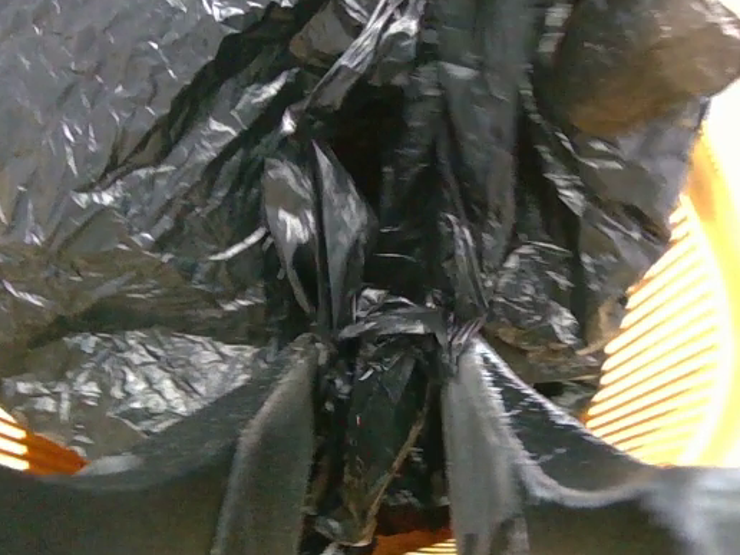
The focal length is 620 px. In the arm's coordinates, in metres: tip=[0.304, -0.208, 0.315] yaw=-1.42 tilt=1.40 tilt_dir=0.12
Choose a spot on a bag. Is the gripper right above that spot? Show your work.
Bag: pixel (380, 392)
Where the gripper would land: (389, 340)
Offset right in the image ≈ -0.003 m
Offset up in the image ≈ -0.017 m
Image right, in the arm's axes = (cos(yaw), sin(yaw)) = (cos(-1.42), sin(-1.42)) = (0.150, -0.989)
Image up, in the arm's axes = (-sin(yaw), cos(yaw)) = (0.989, 0.150)
Move = offset right * image right + offset up * image up = -0.003 * (0.150, -0.989) + (-0.017) * (0.989, 0.150) = (-0.017, 0.000) m
Goal = tip + move = (0.304, -0.208) + (-0.017, 0.000) = (0.287, -0.208) m
Distance to move = sqrt((-0.017)^2 + 0.000^2) = 0.017 m
Lined up (within 0.02 m)? 0.017 < 0.02, so yes
